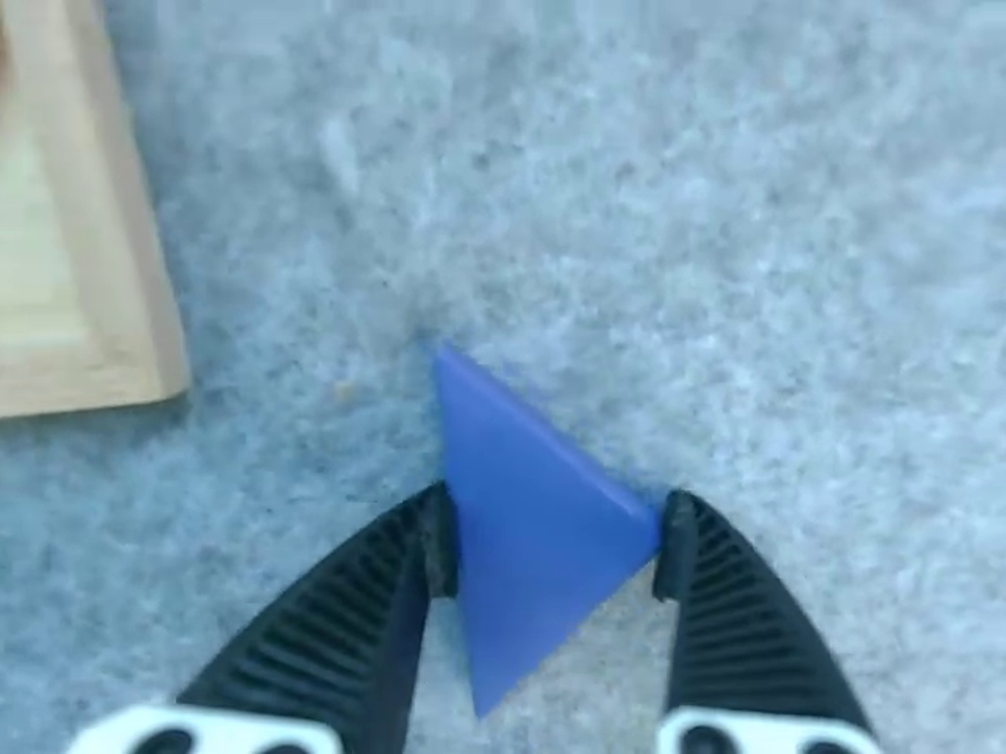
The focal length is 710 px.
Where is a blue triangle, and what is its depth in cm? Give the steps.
Pixel: (554, 534)
Edges: (459, 531), (651, 509)
Size in the image = sqrt((651 - 459)^2 + (531 - 509)^2) = 193 px
Actual size ≈ 3.1 cm
Distance = focal length * actual size / size in the image = 710 * 3.1 / 193 = 11.4 cm
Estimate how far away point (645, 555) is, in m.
0.11
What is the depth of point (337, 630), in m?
0.09
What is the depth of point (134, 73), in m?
0.11
